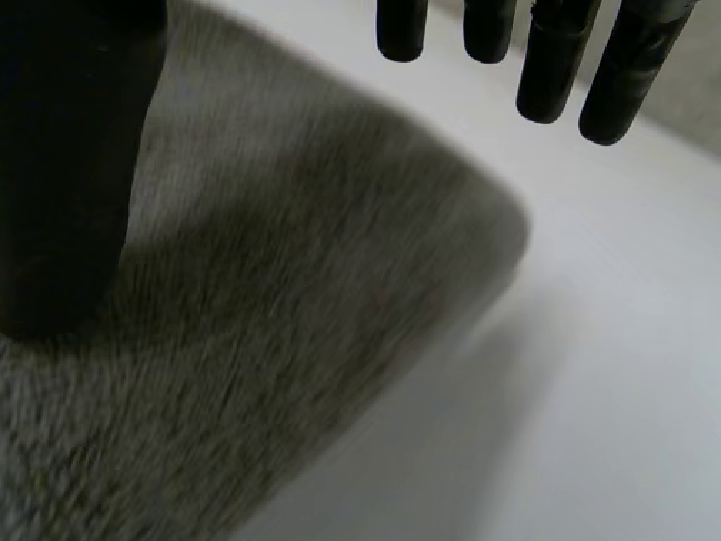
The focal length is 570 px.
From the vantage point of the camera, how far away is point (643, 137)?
0.521m

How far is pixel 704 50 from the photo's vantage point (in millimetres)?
527

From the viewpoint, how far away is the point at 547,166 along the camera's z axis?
40.4 centimetres

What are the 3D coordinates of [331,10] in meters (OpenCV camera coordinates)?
(-0.029, -0.262, 0.560)

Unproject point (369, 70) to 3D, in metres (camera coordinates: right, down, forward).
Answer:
(0.007, -0.169, 0.472)

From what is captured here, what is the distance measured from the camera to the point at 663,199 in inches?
16.57

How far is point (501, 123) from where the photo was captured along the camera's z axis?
448 millimetres

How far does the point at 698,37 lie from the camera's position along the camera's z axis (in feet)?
1.726

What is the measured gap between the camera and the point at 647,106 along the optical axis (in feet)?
1.875

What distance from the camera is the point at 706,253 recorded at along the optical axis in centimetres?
36.9

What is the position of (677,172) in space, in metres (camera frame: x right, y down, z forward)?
(0.277, -0.086, 0.478)

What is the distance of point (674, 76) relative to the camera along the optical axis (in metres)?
0.550
